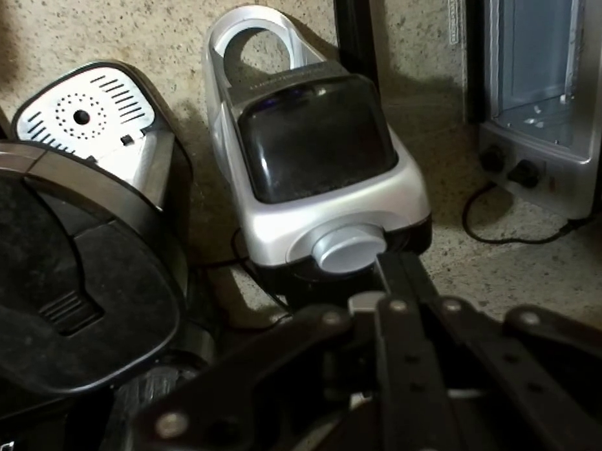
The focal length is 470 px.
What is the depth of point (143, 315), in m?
0.367
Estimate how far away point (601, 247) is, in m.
0.805
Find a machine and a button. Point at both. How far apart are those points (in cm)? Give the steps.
Machine: pixel (319, 138), depth ≈ 25.3 cm
Button: pixel (350, 248), depth ≈ 24.9 cm
Offset in the image plane ≈ 6.1 cm
Depth offset = 25.3 - 24.9 = 0.4 cm
Total distance = √(offset in the image plane² + depth offset²) = √(6.1² + 0.4²) = 6.1 cm
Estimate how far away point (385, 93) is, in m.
0.654
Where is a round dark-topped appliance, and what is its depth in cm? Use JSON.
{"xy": [61, 271], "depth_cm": 33.7}
